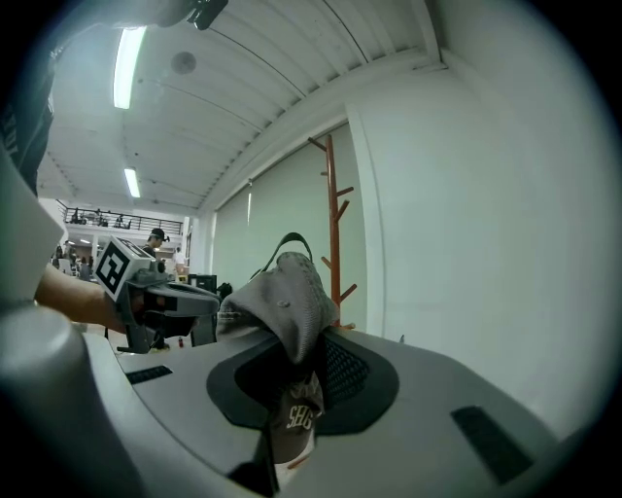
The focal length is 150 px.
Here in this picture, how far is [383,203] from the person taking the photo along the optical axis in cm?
78.3

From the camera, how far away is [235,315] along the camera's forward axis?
0.309ft

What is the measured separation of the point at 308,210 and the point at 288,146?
952 millimetres

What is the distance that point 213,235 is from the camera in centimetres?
302.7

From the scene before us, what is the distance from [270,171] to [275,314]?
7.218ft

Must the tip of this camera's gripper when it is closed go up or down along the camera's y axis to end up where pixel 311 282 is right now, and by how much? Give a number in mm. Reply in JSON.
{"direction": "up", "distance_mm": 28}

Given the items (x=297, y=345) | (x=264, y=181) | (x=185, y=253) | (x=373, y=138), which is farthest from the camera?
(x=185, y=253)

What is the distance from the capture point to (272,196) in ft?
5.810

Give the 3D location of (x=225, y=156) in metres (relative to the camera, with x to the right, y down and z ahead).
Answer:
(-1.458, -1.547, 2.035)

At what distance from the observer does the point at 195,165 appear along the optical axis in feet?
6.709

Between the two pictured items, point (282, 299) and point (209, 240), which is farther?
point (209, 240)

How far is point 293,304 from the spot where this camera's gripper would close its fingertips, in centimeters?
1.9

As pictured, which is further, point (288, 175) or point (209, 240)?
point (209, 240)

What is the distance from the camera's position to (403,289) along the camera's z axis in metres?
0.674

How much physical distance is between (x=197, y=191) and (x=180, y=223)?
2.170m

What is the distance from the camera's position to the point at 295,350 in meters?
0.080

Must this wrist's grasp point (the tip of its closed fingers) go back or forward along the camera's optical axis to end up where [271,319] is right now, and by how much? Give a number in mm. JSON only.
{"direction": "back", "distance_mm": 21}

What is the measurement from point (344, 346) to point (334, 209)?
45.9 centimetres

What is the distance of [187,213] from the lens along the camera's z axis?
326.3 centimetres

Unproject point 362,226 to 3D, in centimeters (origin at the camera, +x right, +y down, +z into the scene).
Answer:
(35.5, -15.1, 99.2)

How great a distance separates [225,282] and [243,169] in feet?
6.349

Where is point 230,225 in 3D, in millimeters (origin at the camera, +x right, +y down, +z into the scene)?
(-1481, -409, 2454)

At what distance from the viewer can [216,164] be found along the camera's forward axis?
2.171 metres

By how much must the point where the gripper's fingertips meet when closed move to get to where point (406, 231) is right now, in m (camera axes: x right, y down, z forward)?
(0.501, -0.140, 0.583)

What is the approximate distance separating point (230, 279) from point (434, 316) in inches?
100.89

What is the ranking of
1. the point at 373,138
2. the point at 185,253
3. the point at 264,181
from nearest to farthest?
the point at 373,138 < the point at 264,181 < the point at 185,253

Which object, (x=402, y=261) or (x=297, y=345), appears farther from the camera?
(x=402, y=261)
